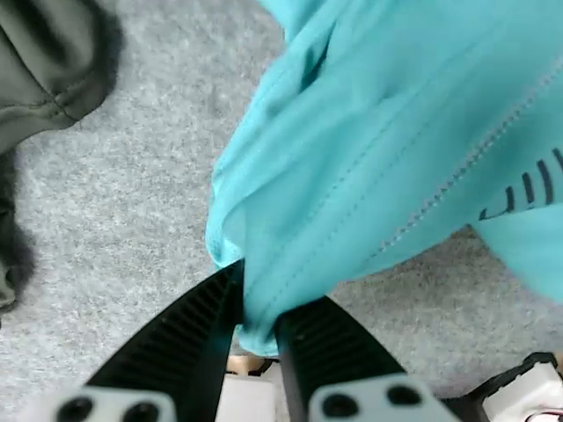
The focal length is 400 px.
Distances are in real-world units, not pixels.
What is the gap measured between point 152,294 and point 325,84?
6.72 inches

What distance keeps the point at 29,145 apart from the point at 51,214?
4.0 cm

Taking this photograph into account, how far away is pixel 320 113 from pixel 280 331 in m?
0.067

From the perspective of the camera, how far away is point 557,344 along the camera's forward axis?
0.840 feet

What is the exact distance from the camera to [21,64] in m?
0.145

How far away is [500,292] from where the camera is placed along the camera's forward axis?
0.233m

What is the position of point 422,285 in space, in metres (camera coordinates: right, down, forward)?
(0.087, 0.045, 0.231)

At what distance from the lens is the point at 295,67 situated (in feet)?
0.460

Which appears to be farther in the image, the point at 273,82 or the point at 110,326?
the point at 110,326

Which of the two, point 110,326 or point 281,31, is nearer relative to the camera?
point 281,31

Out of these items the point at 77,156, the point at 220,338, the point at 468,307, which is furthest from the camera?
the point at 468,307

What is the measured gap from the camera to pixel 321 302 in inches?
4.30

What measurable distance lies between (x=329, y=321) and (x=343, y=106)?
6.4 cm

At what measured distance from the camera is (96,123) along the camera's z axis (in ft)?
0.603

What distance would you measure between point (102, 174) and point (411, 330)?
0.201 m

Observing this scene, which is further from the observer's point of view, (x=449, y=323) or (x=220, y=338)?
(x=449, y=323)

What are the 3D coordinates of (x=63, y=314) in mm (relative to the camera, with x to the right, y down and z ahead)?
(-131, 68, 254)

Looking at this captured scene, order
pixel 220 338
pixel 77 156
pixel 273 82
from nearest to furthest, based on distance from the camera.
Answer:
pixel 220 338 < pixel 273 82 < pixel 77 156

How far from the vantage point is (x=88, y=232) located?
0.217m

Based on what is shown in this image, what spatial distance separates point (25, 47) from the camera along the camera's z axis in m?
0.141

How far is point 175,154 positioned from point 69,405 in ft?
0.439

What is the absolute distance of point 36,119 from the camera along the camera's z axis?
17.1 centimetres

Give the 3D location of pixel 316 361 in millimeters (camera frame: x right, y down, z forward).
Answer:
(10, 34, 87)
